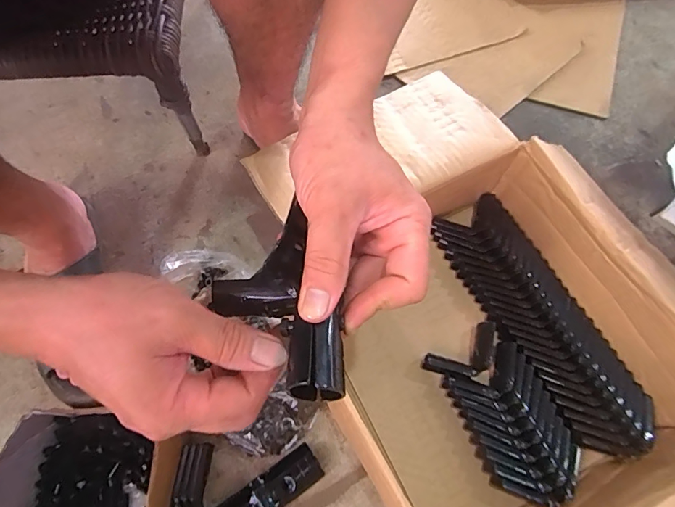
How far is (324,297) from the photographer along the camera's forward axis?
0.236 meters

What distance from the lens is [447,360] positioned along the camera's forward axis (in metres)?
0.481

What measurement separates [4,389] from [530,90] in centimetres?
79.4

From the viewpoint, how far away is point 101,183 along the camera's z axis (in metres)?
0.582

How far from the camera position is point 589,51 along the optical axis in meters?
0.681

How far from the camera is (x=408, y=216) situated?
253 mm

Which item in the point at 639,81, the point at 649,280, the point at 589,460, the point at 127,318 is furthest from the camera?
the point at 639,81

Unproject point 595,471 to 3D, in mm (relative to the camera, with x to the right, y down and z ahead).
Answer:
(266, 226, 471)

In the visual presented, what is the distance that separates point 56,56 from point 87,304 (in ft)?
1.155

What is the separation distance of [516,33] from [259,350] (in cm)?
67.7

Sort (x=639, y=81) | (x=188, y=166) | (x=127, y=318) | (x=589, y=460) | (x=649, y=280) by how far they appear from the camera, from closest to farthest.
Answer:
(x=127, y=318), (x=649, y=280), (x=589, y=460), (x=188, y=166), (x=639, y=81)

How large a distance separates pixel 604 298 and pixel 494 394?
0.499 ft

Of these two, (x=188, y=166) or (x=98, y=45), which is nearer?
(x=98, y=45)

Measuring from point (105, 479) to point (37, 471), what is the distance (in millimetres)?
67

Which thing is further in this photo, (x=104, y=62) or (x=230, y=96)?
(x=230, y=96)

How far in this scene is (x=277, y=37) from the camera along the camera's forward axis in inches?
14.46

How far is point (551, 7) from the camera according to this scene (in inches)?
27.38

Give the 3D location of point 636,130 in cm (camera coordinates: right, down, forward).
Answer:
(41.8, -17.3, 63.0)

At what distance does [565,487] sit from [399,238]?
0.346m

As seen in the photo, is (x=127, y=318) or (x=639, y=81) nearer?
(x=127, y=318)

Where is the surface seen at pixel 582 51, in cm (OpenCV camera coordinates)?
(37.7, -31.3, 68.5)

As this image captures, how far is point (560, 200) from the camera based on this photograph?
45.5 cm

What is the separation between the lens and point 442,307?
52.7 cm
